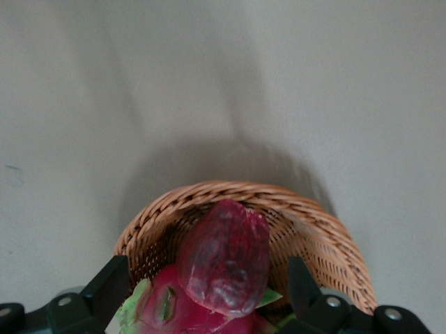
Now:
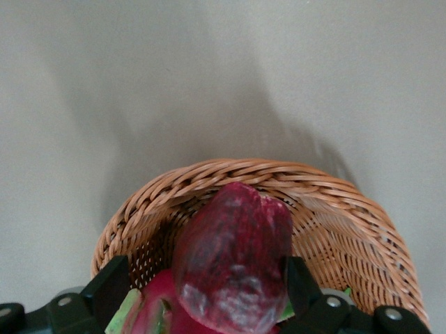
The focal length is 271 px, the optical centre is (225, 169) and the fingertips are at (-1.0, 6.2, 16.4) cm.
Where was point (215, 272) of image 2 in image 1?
[214, 266]
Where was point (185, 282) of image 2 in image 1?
[190, 274]
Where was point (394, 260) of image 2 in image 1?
[351, 263]
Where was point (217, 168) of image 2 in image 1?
[213, 188]
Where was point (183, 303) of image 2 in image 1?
[187, 289]
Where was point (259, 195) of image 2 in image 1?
[245, 210]
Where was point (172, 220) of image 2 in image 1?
[176, 226]
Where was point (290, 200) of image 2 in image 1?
[273, 212]
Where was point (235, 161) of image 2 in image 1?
[227, 183]
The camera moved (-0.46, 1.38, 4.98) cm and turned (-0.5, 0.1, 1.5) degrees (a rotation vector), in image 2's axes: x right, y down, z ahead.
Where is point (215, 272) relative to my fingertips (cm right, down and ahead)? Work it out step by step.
Match in image 1: (214, 266)
Lens distortion: small
With the camera's turn undone = (214, 266) rotated by (0.5, -0.1, -1.5) degrees = (216, 264)
Shift in y = 264 - 272 = -8 px, too small to triangulate
Depth ~ 14.1 cm
Right of the camera = (x - centre x) * depth / focal length = (215 - 225) * 14.1 / 271 = -0.5 cm
Down from the camera = (y - centre y) * depth / focal length = (272 - 169) * 14.1 / 271 = 5.4 cm
Offset = (right, down, depth) - fingertips = (-0.5, 5.4, 14.1) - (-1.0, 6.2, 16.4) = (0.5, -0.8, -2.3) cm
Between the fingers? maybe
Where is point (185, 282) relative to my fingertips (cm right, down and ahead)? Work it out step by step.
Match in image 1: (190, 274)
Lens distortion: small
With the camera's turn undone = (190, 274) rotated by (0.5, -0.1, -1.5) degrees = (192, 272)
Shift in y = 272 - 282 = -10 px
Pixels from centre = 272 - 169 = 103 px
Depth = (focal length * move down - pixels from centre * move ahead) / shift = (271 * 1.38 - 103 * 4.98) / (-10) = (373.98 - 512.94) / (-10) = -138.96 / (-10) = 13.9 cm
Right of the camera = (x - centre x) * depth / focal length = (185 - 225) * 13.9 / 271 = -2.1 cm
Down from the camera = (y - centre y) * depth / focal length = (282 - 169) * 13.9 / 271 = 5.8 cm
Offset = (right, down, depth) - fingertips = (-2.1, 5.8, 13.9) - (-1.0, 6.2, 16.4) = (-1.1, -0.4, -2.5) cm
Between the fingers? yes
